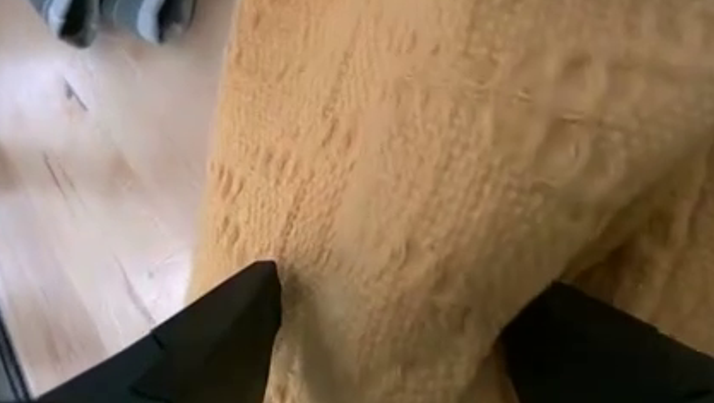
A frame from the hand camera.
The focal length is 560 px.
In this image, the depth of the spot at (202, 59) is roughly 222 mm.
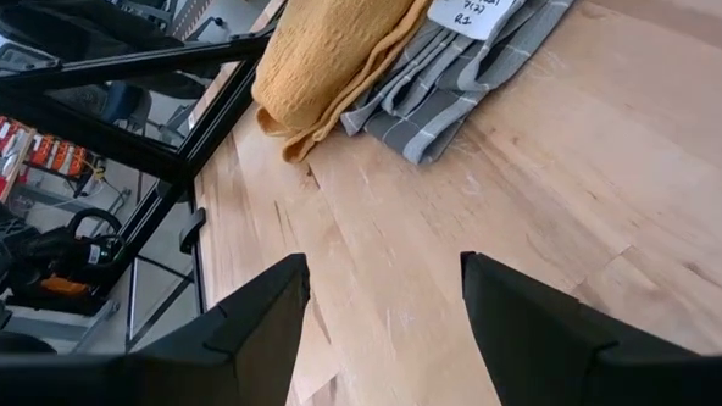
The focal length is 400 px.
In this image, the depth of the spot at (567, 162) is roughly 212 mm.
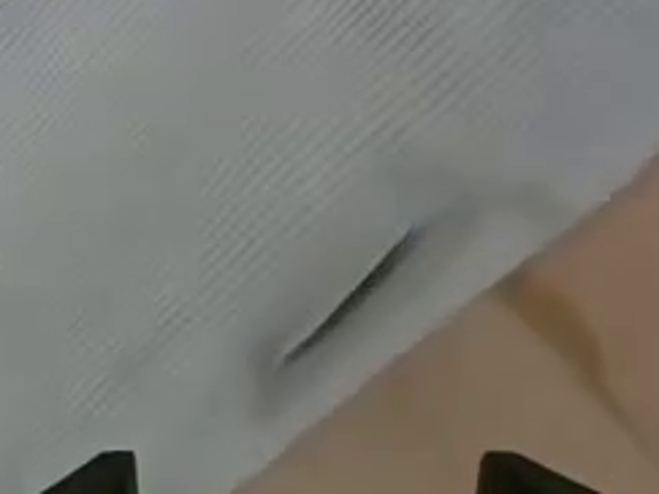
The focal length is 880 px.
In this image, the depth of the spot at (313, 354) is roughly 153 mm.
